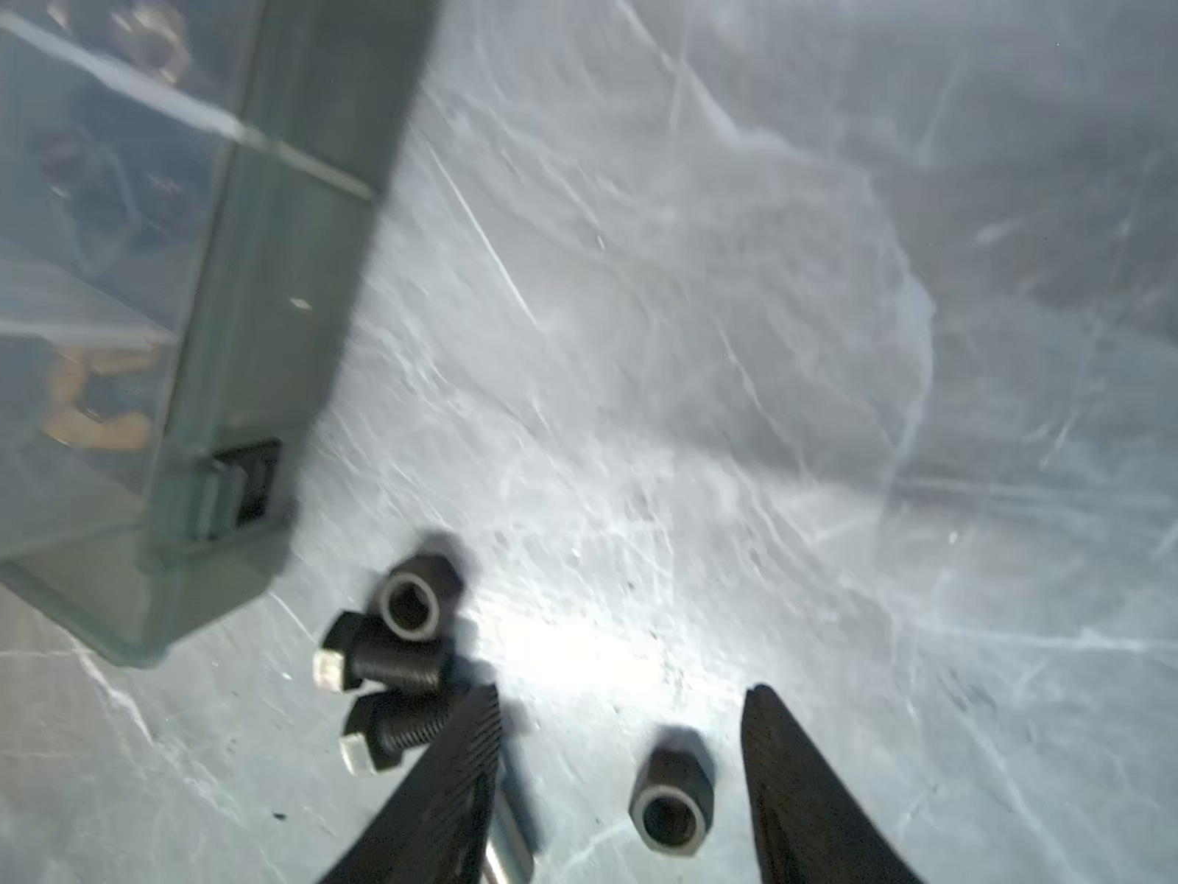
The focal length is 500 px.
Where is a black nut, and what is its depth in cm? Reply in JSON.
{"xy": [672, 796], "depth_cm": 15.7}
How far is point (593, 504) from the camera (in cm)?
16.1
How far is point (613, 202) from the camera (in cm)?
14.9
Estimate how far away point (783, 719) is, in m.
0.081
